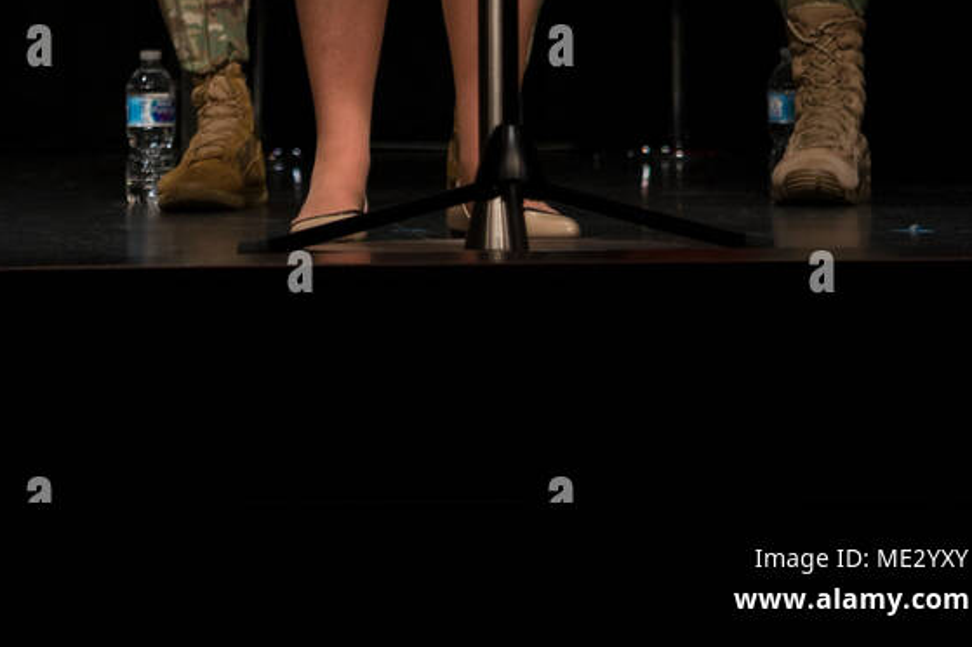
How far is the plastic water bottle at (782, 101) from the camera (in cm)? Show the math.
Opposite edges: (781, 47), (780, 161)
True size: about 17.2 cm
Size in the image = sqrt((781 - 780)^2 + (161 - 47)^2) = 114 px
Focal length: about 6030 px
Depth = focal length * true size / size in the image = 6030 * 17.2 / 114 = 909.8 cm
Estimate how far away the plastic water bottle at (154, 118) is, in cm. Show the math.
Opposite edges: (152, 49), (150, 206)
True size: about 24.0 cm
Size in the image = sqrt((152 - 150)^2 + (206 - 49)^2) = 157 px
Depth = focal length * true size / size in the image = 6030 * 24.0 / 157 = 921.8 cm
